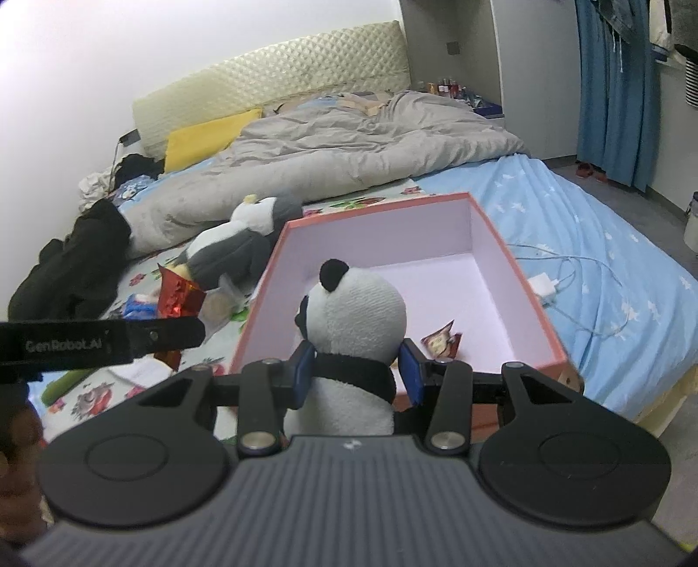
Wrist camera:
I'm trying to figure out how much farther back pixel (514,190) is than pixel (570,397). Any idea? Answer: Approximately 0.631m.
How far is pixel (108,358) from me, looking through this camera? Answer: About 0.100m.
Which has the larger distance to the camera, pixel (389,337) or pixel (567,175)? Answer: It would be pixel (567,175).
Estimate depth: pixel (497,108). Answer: I'd say 1.630m.
